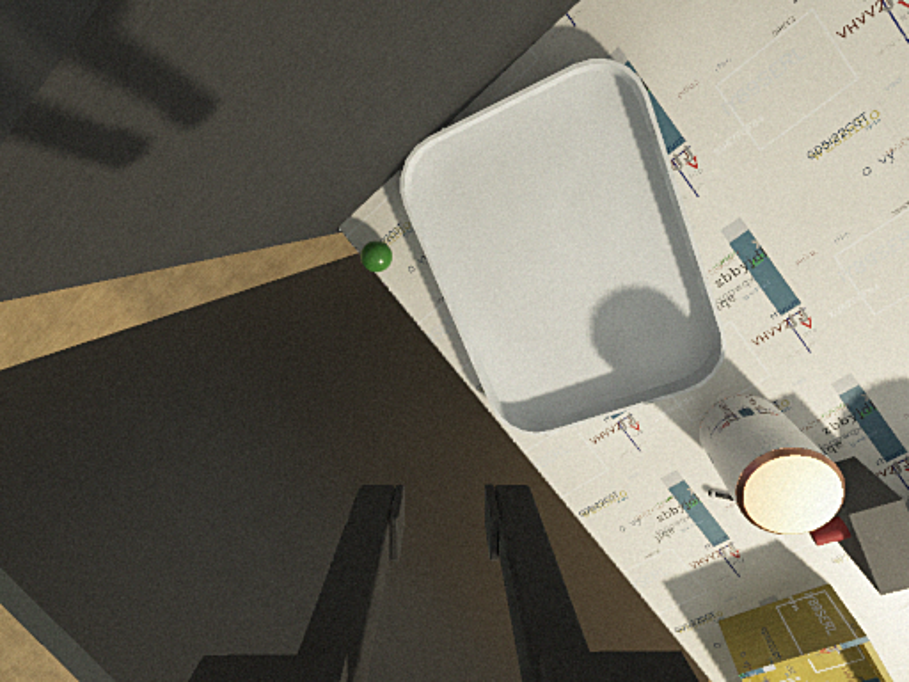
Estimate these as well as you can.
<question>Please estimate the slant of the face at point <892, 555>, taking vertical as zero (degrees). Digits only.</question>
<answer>90</answer>
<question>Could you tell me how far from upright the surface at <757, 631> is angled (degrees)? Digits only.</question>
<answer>0</answer>
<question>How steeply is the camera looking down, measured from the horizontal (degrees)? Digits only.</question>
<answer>71</answer>
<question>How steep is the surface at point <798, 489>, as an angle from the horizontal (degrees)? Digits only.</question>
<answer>0</answer>
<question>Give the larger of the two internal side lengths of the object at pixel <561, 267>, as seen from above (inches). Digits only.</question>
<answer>11</answer>
